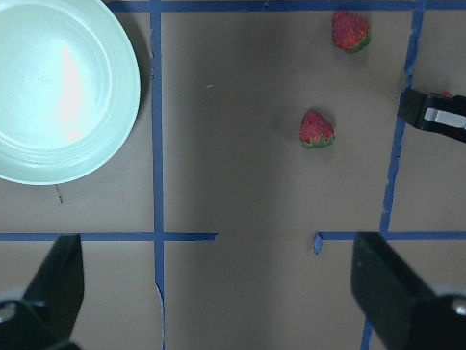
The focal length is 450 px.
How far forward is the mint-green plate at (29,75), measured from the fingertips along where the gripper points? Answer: 27.2 cm
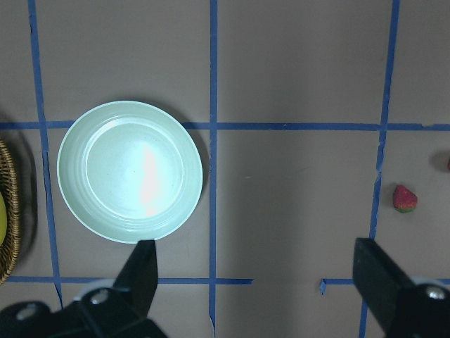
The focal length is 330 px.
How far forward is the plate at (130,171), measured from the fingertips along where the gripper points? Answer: 30.3 cm
